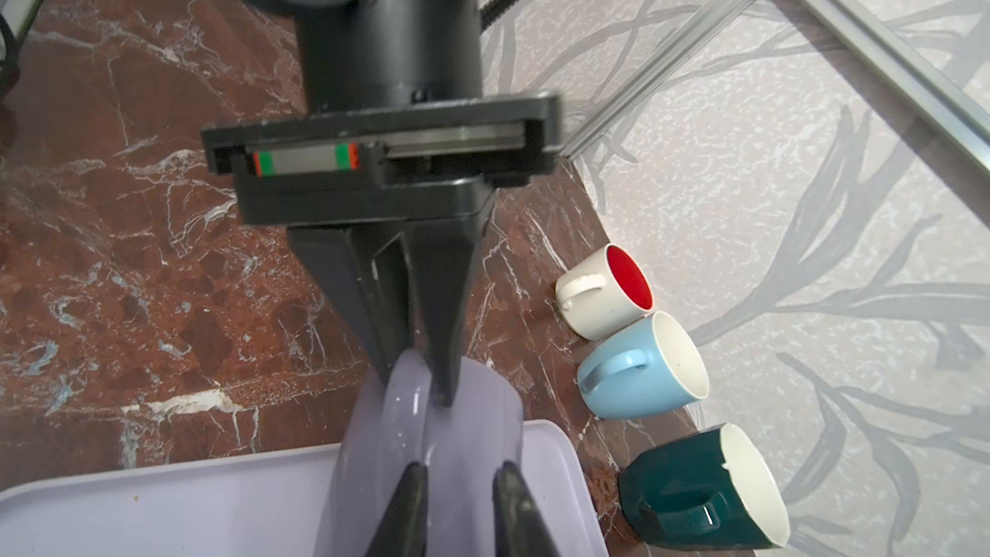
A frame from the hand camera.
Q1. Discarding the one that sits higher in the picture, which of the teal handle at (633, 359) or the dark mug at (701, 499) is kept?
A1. The dark mug.

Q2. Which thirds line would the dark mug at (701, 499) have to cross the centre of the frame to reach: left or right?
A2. Left.

